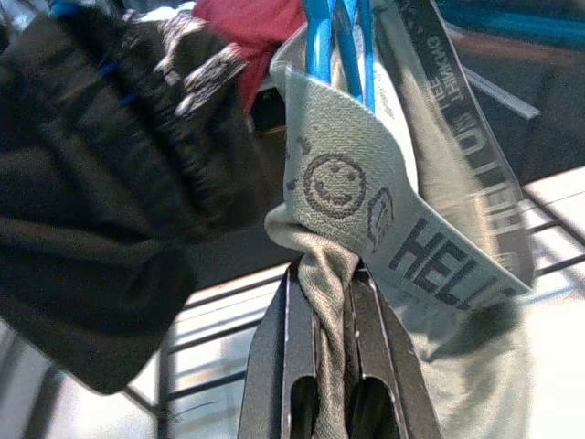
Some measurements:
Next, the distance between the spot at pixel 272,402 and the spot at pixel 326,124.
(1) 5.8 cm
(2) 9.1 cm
1

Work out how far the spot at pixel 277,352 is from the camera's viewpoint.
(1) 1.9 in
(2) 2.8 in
2

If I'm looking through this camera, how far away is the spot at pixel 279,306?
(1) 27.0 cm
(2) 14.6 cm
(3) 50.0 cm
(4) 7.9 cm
4

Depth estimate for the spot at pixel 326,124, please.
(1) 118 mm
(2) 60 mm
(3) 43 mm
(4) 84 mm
4

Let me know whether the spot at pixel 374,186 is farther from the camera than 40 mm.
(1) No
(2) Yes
2

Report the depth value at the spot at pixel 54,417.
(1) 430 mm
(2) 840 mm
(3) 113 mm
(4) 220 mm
2

